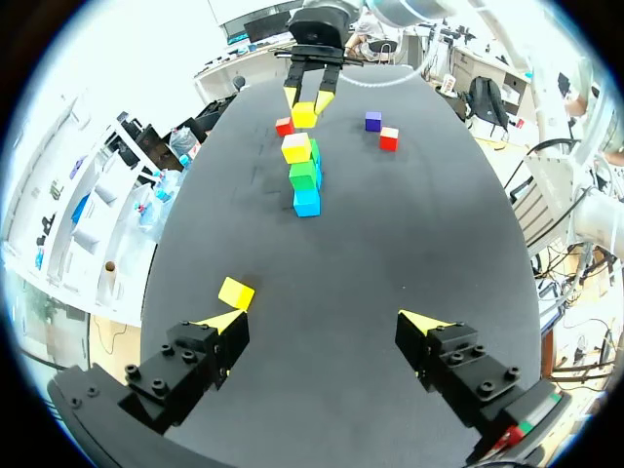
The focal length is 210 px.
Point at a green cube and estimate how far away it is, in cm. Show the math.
Pixel: (302, 175)
Edges: (289, 176), (315, 174)
Span in pixels = sqrt((315 - 289)^2 + (176 - 174)^2) = 26 px
Physical span: about 3.4 cm
Distance = focal length * physical span / span in pixels = 210 * 3.4 / 26 = 27.5 cm
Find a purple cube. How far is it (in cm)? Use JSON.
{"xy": [373, 117], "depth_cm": 33.6}
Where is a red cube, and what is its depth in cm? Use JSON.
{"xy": [388, 140], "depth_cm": 31.1}
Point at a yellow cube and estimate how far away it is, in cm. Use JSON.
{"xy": [304, 116], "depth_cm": 25.6}
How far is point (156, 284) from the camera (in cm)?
29.1
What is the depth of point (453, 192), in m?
0.271
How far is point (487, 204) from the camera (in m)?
0.251
